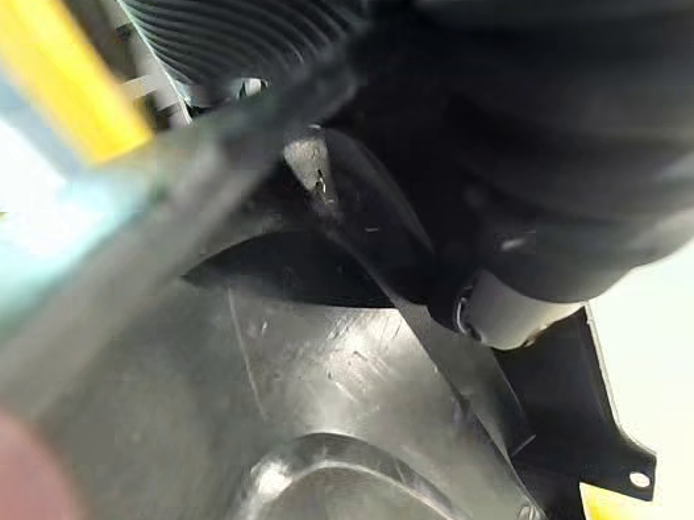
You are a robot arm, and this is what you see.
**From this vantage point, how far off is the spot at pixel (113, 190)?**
Approximately 81 millimeters.

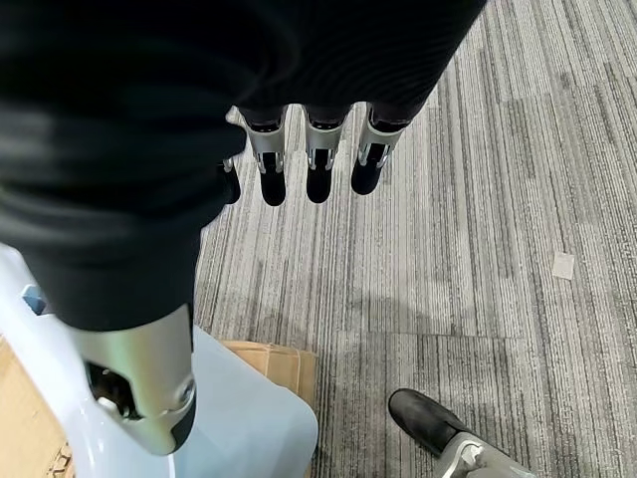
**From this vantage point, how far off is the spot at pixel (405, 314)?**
Approximately 577 millimeters.

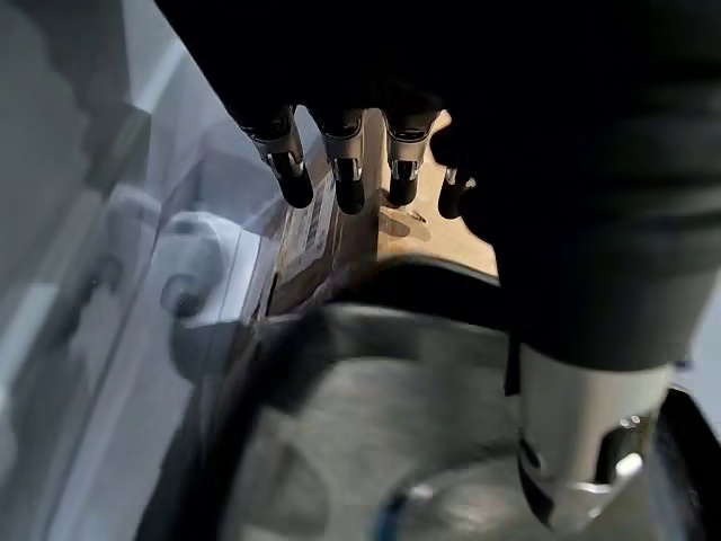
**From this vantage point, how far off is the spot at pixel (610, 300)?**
Approximately 60 millimeters.

